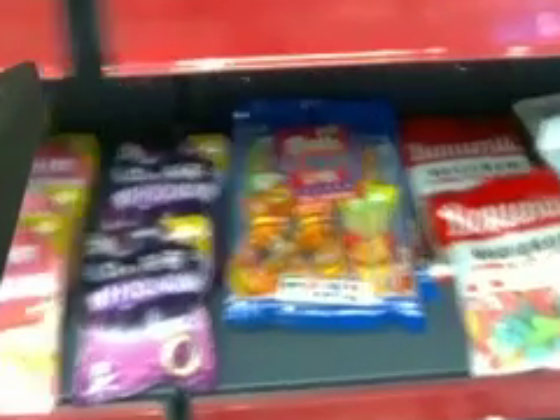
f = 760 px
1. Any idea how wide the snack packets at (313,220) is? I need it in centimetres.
15.6cm
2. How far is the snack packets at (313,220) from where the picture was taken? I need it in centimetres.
64.8cm
